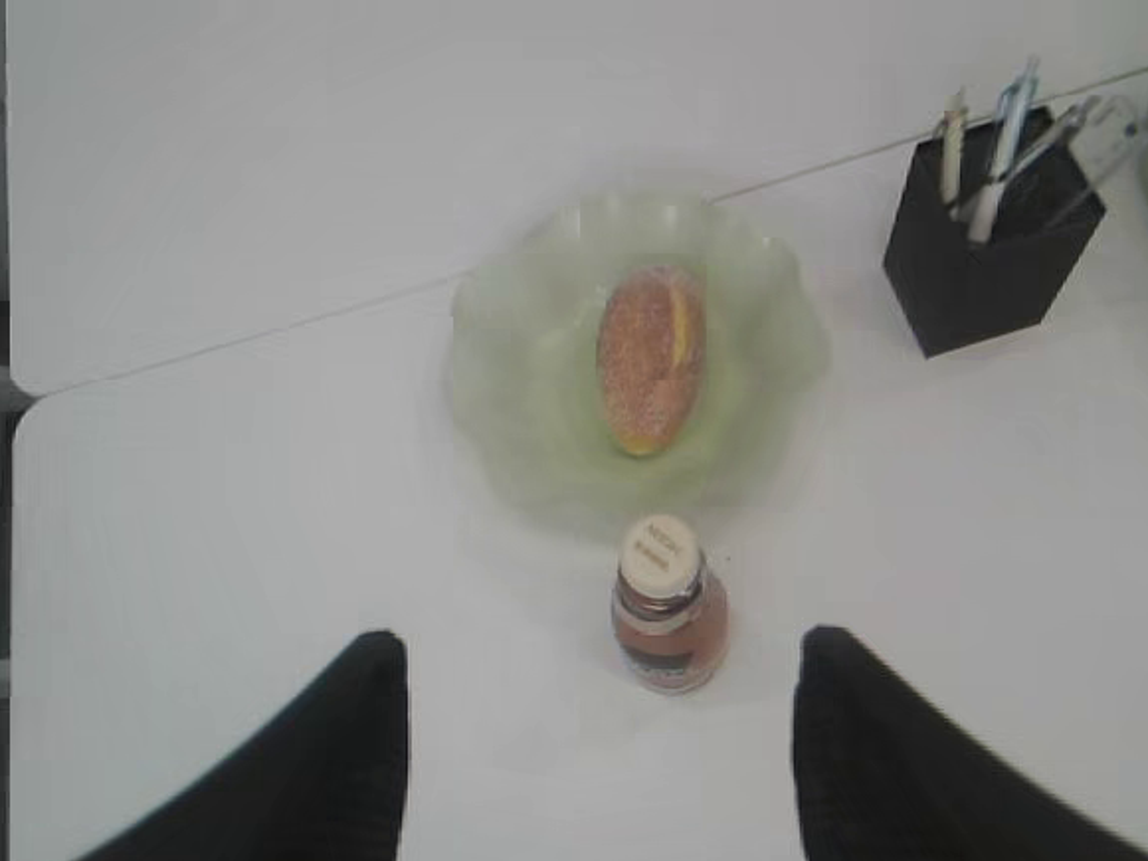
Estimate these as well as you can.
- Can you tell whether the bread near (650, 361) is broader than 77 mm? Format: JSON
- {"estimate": false}
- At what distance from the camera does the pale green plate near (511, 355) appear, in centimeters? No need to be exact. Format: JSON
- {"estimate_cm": 60}
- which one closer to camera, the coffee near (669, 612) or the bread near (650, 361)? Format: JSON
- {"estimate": "coffee"}
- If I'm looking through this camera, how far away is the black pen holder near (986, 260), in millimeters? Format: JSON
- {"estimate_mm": 492}
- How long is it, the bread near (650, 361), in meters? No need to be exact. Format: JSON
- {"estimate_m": 0.11}
